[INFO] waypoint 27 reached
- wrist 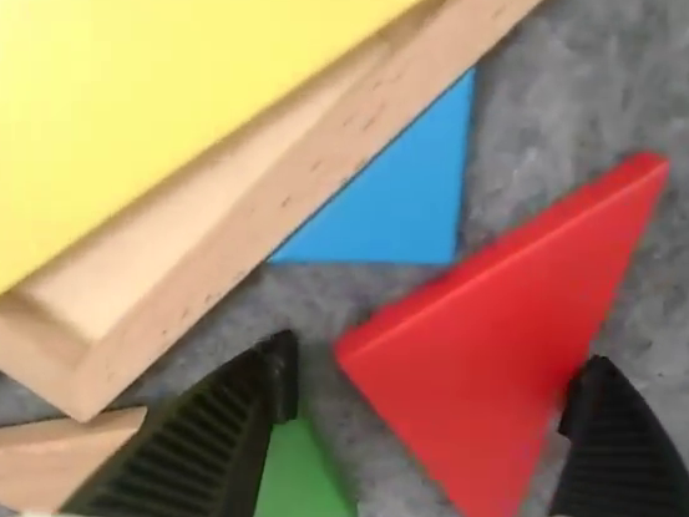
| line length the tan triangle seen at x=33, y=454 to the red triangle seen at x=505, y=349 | 9.5 centimetres |
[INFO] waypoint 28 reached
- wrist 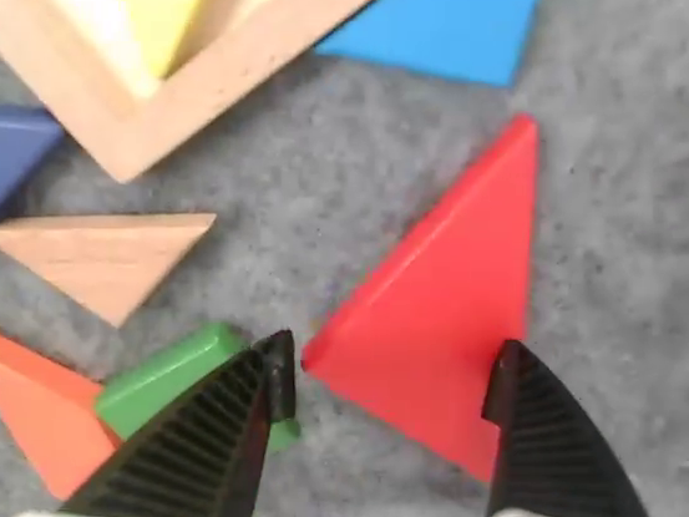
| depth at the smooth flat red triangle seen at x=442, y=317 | 11.6 centimetres |
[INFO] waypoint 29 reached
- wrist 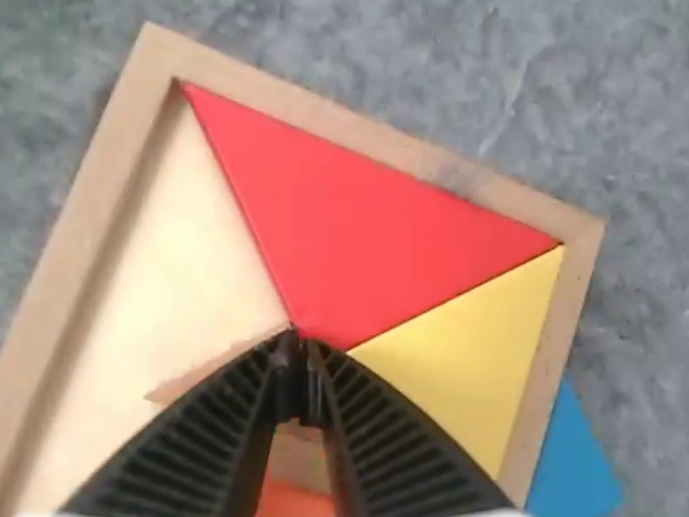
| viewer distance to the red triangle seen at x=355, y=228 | 12.9 centimetres |
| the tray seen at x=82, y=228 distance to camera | 12.0 centimetres |
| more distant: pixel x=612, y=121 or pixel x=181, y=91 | pixel x=612, y=121 |
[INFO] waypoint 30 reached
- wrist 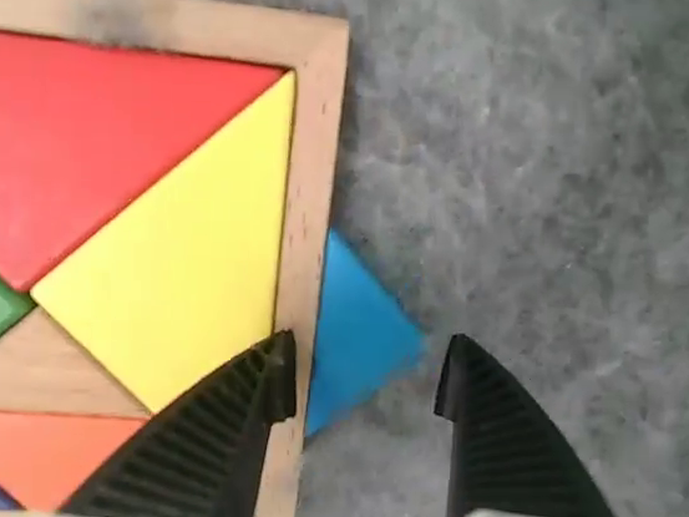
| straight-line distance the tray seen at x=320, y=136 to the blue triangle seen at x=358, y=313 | 3.8 centimetres |
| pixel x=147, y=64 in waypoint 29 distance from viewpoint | 12.5 centimetres |
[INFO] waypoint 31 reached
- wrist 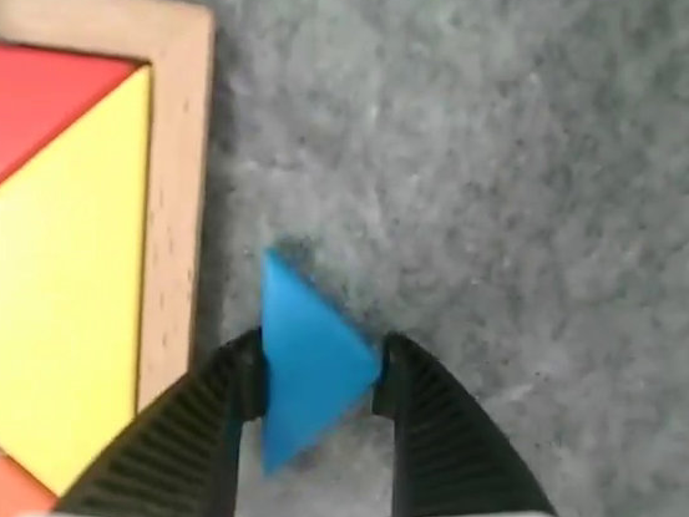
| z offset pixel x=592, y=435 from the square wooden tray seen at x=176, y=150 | 3.0 centimetres |
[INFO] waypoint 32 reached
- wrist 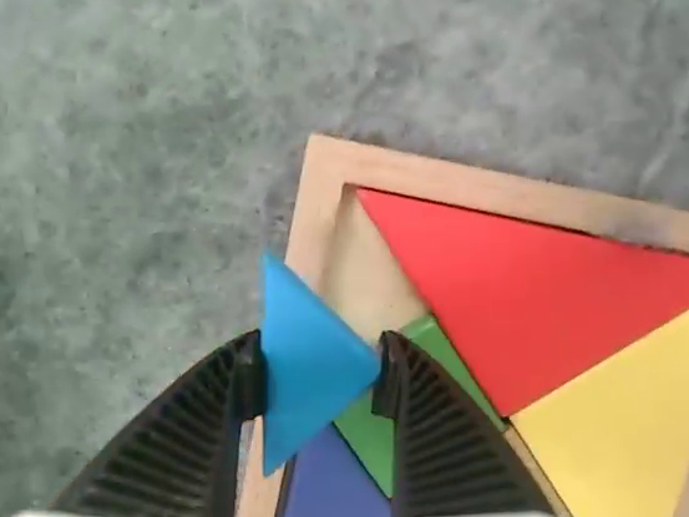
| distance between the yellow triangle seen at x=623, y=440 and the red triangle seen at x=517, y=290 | 4.7 centimetres |
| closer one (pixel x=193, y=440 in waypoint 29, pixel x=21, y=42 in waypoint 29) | pixel x=193, y=440 in waypoint 29 |
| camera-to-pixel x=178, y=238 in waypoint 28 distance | 11.0 centimetres |
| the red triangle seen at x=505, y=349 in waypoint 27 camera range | 10.8 centimetres |
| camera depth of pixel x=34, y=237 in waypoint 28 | 11.2 centimetres |
